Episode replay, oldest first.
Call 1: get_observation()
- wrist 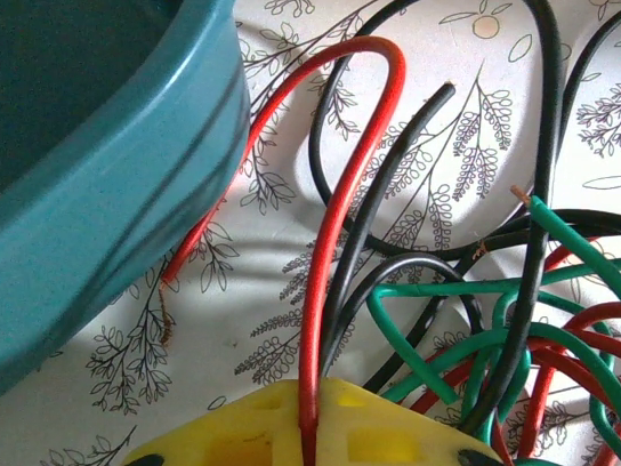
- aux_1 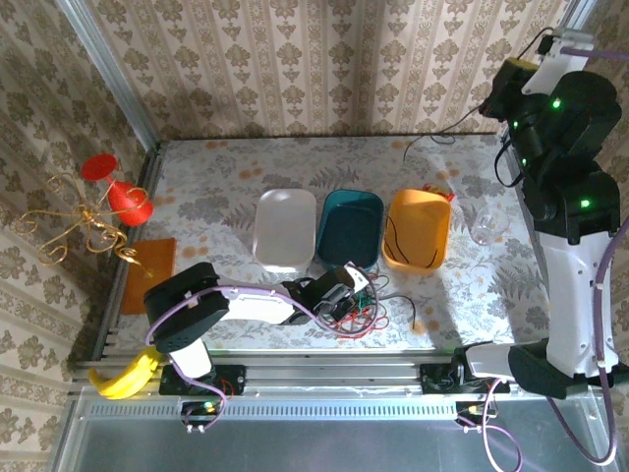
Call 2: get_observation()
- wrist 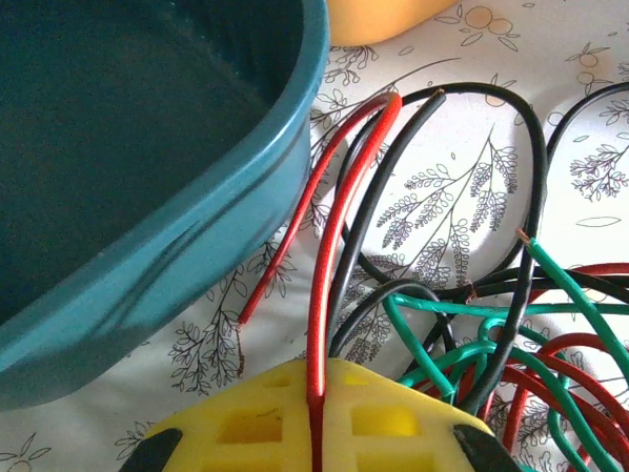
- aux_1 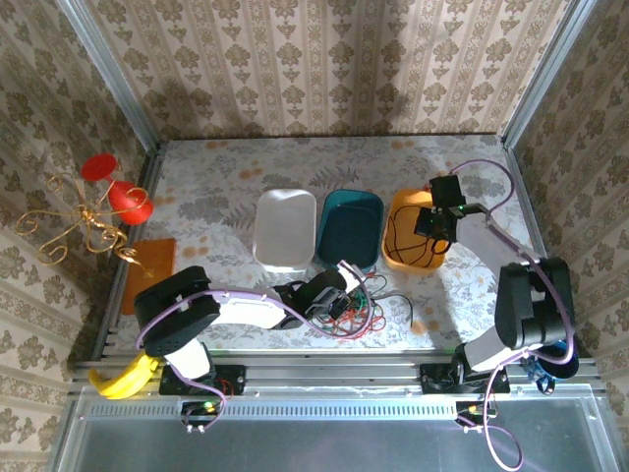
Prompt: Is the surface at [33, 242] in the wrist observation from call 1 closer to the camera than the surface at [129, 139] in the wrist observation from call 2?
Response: Yes

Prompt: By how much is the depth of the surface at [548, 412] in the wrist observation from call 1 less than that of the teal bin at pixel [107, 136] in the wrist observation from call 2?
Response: 61 millimetres

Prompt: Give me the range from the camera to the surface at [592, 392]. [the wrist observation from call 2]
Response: 103 millimetres

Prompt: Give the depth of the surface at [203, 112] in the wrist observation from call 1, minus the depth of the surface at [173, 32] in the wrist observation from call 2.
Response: -99 millimetres

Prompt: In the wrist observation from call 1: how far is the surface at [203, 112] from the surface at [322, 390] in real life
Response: 57 millimetres

